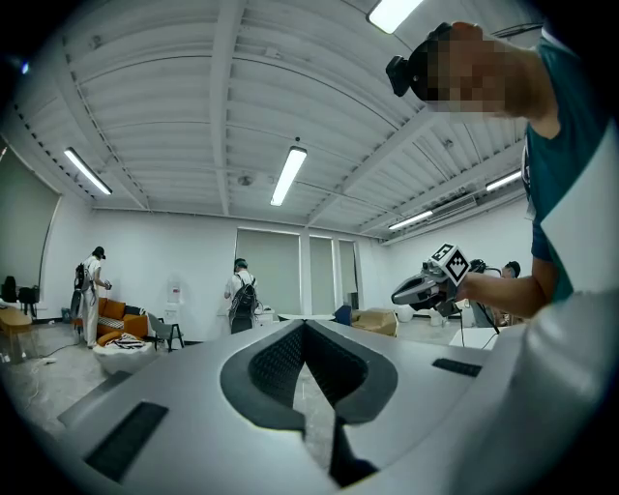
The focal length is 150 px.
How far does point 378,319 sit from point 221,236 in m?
3.881

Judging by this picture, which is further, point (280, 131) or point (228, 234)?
point (228, 234)

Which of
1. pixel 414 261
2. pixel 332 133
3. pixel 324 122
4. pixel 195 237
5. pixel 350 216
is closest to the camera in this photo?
pixel 324 122

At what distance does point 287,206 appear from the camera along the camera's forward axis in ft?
10.845

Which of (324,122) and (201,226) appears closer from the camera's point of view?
(324,122)

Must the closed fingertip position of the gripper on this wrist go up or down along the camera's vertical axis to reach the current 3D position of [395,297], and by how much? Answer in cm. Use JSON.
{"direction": "down", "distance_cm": 6.7}

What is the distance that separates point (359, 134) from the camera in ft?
5.099

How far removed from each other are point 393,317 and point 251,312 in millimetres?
2720

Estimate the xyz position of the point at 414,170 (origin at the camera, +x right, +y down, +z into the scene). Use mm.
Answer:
(1891, -1382, 2103)

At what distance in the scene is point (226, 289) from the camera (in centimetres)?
212.4

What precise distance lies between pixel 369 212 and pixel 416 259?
8.207 feet

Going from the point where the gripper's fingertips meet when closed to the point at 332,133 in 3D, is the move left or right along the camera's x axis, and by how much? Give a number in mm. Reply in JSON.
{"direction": "right", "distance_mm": 286}

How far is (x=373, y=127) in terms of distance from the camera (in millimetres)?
1418

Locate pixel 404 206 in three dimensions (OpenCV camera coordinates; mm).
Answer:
(2422, -1040, 3234)

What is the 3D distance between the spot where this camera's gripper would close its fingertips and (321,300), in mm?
4040

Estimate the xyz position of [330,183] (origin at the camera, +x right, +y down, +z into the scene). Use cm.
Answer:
(39.8, -120.3, 257.8)

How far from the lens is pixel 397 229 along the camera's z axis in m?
4.870

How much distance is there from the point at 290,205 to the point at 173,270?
3026 mm

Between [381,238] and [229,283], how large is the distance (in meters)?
4.995

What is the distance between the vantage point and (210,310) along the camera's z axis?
2.631 metres

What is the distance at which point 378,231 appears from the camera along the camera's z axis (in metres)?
4.907

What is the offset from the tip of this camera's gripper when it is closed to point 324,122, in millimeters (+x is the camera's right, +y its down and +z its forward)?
(174, -1527, 1288)

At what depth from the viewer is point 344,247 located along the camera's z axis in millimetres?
4650

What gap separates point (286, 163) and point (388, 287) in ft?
17.067

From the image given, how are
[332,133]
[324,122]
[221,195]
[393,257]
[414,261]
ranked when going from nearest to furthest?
1. [324,122]
2. [332,133]
3. [221,195]
4. [414,261]
5. [393,257]

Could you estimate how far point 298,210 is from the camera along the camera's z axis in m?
3.515

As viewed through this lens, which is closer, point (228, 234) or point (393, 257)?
point (228, 234)
